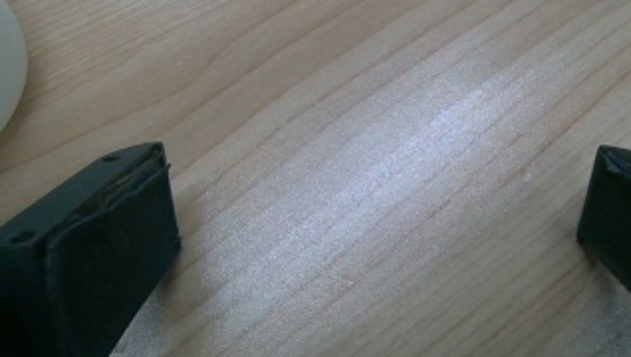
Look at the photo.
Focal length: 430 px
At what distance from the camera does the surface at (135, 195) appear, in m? Looks like 0.07 metres.
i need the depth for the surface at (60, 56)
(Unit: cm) It's about 12 centimetres away.
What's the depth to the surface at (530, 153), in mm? It's about 104 millimetres away.
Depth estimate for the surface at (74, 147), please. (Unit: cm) Its depth is about 11 centimetres.
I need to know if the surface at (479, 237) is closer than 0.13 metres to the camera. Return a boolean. true
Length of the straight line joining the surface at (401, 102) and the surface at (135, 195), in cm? 7 centimetres
